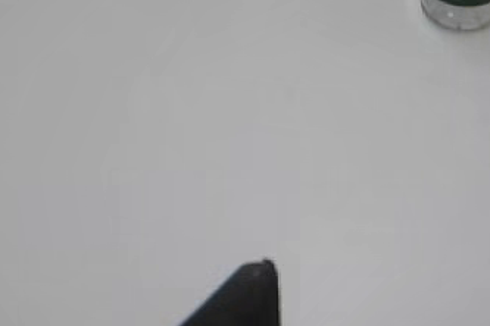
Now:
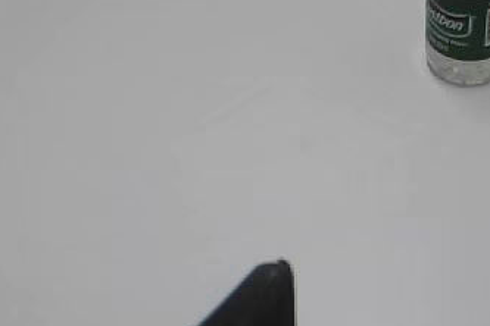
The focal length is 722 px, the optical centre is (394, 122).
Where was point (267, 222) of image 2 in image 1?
[254, 178]
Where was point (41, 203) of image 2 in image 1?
[19, 156]
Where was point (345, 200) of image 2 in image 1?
[335, 155]
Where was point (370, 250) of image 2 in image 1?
[361, 209]
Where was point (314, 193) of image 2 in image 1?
[303, 147]
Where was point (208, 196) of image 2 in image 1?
[193, 149]
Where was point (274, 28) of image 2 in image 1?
out of view
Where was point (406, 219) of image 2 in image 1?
[398, 176]
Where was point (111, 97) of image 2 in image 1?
[86, 39]
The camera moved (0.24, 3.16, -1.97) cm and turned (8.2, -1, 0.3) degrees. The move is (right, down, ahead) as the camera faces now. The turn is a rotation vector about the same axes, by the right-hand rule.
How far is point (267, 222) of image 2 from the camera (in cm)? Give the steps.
Match in image 1: (254, 178)
Lens distortion: small
Corrected for the turn = (254, 178) rotated by (-8.2, 1, -0.3) degrees = (265, 284)
Disparity in y = 284 - 222 = 62 px
Pixels from centre = 284 - 122 = 162 px
Depth = (focal length * move down - pixels from centre * move ahead) / disparity = (722 * 3.16 - 162 * (-1.97)) / 62 = (2281.52 - (-319.14)) / 62 = 2600.66 / 62 = 41.9 cm
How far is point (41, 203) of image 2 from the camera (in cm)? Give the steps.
Match in image 1: (19, 156)
Lens distortion: small
Corrected for the turn = (19, 156) rotated by (-8.2, 1, -0.3) degrees = (29, 262)
Disparity in y = 262 - 203 = 59 px
Pixels from centre = 262 - 122 = 140 px
Depth = (focal length * move down - pixels from centre * move ahead) / disparity = (722 * 3.16 - 140 * (-1.97)) / 59 = (2281.52 - (-275.8)) / 59 = 2557.32 / 59 = 43.3 cm
